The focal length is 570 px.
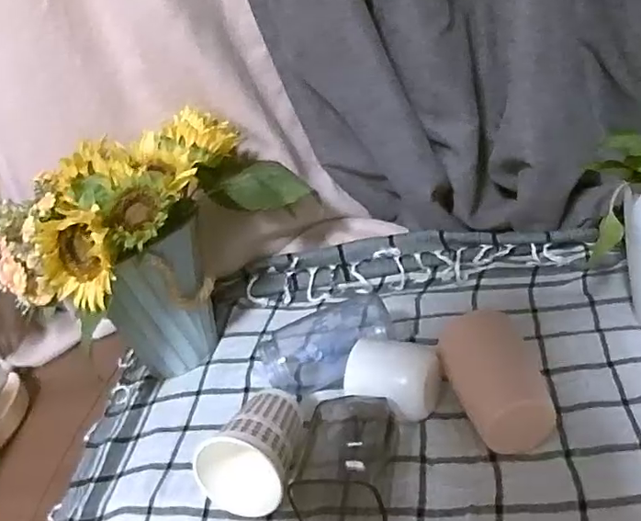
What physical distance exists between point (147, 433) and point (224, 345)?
0.152m

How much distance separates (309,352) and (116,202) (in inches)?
9.27

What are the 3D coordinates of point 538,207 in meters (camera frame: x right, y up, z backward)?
(0.243, 0.068, -0.615)

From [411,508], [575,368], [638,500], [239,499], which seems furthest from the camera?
[575,368]

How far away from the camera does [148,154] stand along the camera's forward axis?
572 mm

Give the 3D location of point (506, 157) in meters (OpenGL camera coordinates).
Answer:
(0.194, 0.118, -0.591)

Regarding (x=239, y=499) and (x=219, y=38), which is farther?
(x=219, y=38)

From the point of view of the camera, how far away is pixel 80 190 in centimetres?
51.5

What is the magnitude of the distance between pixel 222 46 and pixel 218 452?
46.2 centimetres

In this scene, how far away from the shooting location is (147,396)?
62.9 centimetres

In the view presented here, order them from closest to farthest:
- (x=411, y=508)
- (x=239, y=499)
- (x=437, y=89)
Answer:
(x=411, y=508) < (x=239, y=499) < (x=437, y=89)

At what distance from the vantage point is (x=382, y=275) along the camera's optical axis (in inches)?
27.32

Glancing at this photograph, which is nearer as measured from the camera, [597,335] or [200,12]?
[597,335]

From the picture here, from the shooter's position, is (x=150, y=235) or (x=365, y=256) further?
(x=365, y=256)

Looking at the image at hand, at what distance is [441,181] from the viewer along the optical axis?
25.49 inches

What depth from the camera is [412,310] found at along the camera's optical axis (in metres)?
0.626

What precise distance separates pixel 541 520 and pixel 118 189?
465 millimetres

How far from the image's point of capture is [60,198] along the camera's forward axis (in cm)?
51.5

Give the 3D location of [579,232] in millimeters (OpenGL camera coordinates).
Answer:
(302, 44, -627)

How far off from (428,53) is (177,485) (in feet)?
1.601

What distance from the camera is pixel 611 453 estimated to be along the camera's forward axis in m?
0.372

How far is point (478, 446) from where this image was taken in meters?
0.420

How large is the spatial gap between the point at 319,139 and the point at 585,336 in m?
0.413
